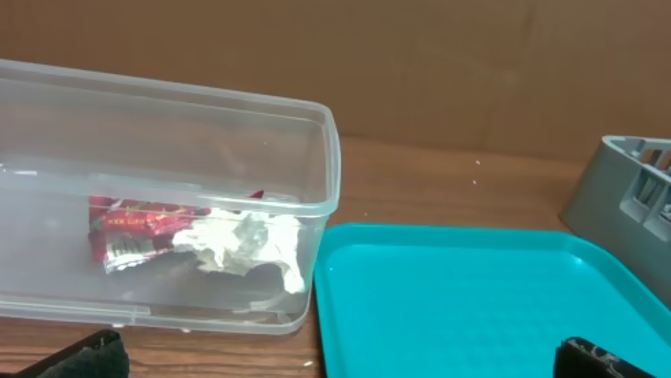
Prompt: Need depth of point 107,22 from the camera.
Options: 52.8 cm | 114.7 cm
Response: 52.8 cm

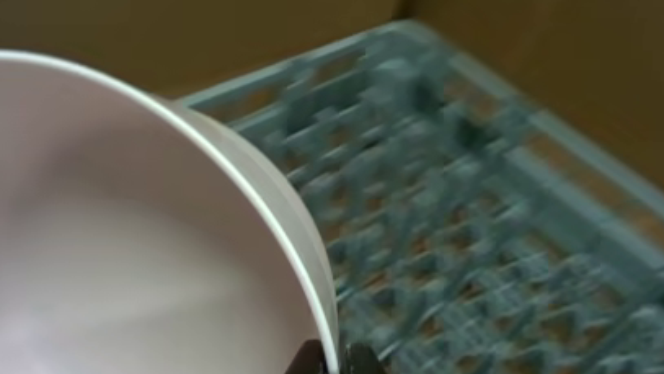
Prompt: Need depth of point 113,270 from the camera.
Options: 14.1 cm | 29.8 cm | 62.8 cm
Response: 14.1 cm

